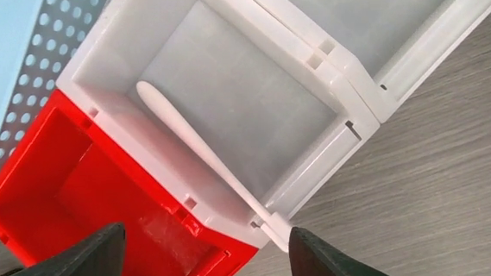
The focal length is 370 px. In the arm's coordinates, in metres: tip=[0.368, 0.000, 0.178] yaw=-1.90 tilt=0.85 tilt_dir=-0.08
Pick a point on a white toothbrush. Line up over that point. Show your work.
White toothbrush: at (277, 228)
Where the gripper would land: (251, 204)
Offset right in the picture ≈ 0.019 m
Offset up in the picture ≈ -0.015 m
Picture right, in the arm's axes = (cos(yaw), sin(yaw)) = (cos(-1.90), sin(-1.90)) = (-0.323, -0.946)
Picture up, in the arm's axes = (-sin(yaw), cos(yaw)) = (0.946, -0.323)
Move = offset right × picture right + offset up × picture up = 0.019 × (-0.323, -0.946) + (-0.015) × (0.946, -0.323) = (-0.020, -0.013) m
New position = tip + move = (0.368, 0.000) + (-0.020, -0.013) = (0.348, -0.013) m
Distance to move = √((-0.020)² + (-0.013)²) = 0.024 m
Lined up already (within 0.02 m)? 0.024 ≥ 0.02, so no
